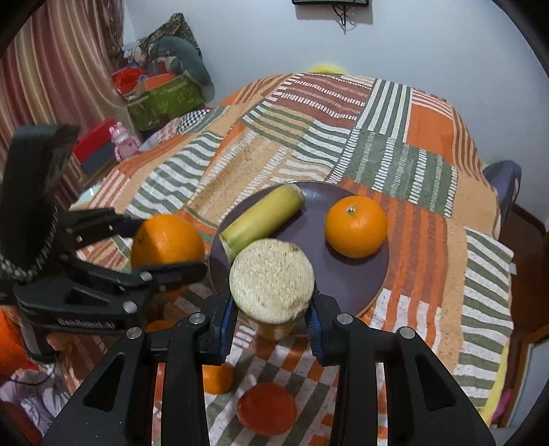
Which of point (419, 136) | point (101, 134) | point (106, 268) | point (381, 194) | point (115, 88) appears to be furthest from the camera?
point (115, 88)

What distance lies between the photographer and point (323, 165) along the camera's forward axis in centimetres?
32.6

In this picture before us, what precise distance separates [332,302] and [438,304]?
0.551ft

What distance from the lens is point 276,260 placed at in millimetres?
96

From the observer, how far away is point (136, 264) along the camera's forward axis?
139 millimetres

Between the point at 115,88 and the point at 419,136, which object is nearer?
the point at 419,136

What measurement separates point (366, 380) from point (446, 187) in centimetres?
36.5

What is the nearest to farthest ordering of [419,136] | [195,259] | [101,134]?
[195,259] → [419,136] → [101,134]

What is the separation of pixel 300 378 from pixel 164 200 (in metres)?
0.31

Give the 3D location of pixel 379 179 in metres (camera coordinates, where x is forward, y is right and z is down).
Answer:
(0.306, 0.181, -0.078)

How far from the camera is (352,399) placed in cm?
3.9

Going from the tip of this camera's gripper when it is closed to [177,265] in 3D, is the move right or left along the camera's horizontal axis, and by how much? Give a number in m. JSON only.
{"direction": "left", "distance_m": 0.060}

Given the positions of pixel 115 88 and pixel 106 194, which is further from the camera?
pixel 115 88

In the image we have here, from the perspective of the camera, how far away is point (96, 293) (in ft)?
0.26

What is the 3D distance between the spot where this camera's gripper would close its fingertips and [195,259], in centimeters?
6.0

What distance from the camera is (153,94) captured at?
1029 millimetres

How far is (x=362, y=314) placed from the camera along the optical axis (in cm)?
15.7

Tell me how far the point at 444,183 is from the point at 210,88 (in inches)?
64.78

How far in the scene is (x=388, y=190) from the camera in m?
0.30

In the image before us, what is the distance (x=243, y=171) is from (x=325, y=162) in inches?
5.33

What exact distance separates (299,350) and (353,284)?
0.08 meters

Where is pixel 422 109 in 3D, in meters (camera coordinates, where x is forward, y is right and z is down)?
(0.339, 0.360, -0.276)

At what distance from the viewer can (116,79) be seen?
1.01 meters

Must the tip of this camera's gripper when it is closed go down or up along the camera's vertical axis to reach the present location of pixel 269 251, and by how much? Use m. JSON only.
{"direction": "up", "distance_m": 0.025}

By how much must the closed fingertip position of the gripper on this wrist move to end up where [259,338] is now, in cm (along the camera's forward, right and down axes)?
(3.9, -0.9, 6.1)

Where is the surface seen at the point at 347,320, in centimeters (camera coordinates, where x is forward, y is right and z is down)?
(7.2, 3.0, 3.6)

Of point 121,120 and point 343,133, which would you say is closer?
point 343,133
